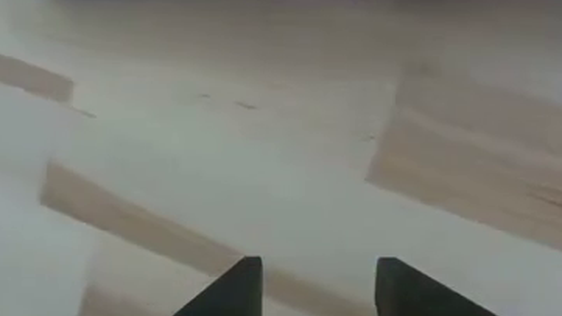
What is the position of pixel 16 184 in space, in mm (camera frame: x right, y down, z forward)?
(-90, 9, 171)

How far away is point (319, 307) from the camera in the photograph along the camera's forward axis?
0.495ft

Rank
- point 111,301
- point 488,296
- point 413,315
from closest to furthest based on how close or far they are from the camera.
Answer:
point 413,315 < point 488,296 < point 111,301

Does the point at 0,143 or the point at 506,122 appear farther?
the point at 0,143

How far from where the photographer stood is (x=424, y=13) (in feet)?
0.483

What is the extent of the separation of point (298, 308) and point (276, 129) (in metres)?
0.055

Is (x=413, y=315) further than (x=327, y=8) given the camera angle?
No

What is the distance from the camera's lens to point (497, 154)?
14.3 centimetres

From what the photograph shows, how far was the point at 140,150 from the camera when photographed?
16.3 cm

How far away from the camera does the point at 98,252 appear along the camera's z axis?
16.5cm

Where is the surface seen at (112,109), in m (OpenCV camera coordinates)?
(-0.055, -0.015, 0.165)

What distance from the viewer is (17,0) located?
0.564ft

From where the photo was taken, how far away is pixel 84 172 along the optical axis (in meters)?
0.166

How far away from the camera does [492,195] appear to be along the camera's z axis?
14.3 cm

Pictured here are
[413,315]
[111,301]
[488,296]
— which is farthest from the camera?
[111,301]

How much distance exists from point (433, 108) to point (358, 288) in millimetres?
57

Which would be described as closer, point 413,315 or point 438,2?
point 413,315

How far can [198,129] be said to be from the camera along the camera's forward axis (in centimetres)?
15.9

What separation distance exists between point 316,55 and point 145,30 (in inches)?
2.19

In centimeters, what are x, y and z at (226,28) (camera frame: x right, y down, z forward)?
(-1.7, -3.9, 15.8)

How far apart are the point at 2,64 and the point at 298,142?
10.6cm

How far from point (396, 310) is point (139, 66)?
0.113 m

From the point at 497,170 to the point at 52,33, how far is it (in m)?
0.146
